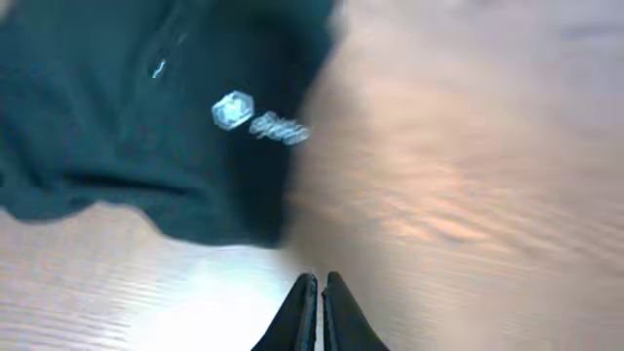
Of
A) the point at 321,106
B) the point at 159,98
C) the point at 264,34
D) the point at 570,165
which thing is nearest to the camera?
the point at 159,98

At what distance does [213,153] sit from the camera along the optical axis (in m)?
0.237

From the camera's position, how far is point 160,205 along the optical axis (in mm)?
240

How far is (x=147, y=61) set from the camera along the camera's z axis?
0.765ft

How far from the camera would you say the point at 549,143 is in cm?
32.5

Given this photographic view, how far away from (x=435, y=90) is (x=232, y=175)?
214 mm

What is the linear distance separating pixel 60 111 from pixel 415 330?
1.082ft

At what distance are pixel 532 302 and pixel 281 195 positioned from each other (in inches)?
9.99

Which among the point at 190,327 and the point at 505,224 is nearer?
the point at 190,327

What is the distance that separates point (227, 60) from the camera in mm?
247

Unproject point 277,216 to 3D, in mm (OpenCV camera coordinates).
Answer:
(-30, 33, 260)

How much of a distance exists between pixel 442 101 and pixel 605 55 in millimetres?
222

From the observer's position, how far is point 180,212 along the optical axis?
0.791 feet

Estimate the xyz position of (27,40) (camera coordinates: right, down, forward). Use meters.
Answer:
(-0.209, -0.099, 0.229)

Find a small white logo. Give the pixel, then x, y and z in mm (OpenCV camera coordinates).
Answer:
(233,110), at (-62, -50, 242)

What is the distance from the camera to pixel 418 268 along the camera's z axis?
0.279 meters

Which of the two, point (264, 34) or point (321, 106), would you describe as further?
point (321, 106)

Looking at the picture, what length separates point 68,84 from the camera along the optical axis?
9.03 inches
